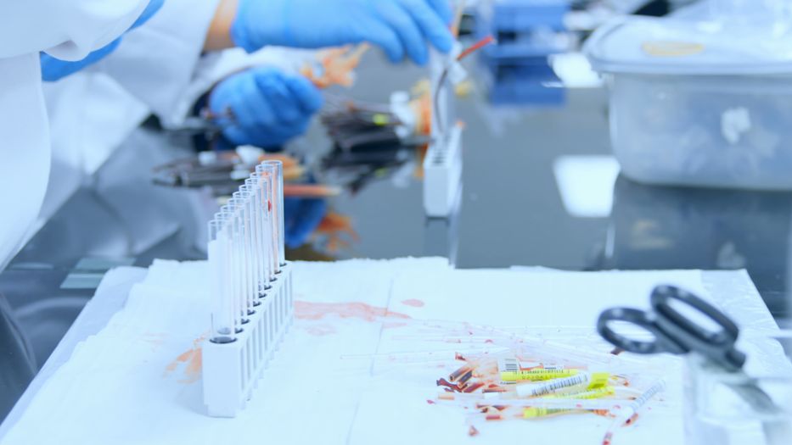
> Is the test tube near (219, 284)'s width under 0.03 meters? Format: JSON
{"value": true}
> Which is the closer of the two, the test tube near (219, 284) or the clear plastic container near (734, 125)? Format: JSON
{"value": "test tube"}
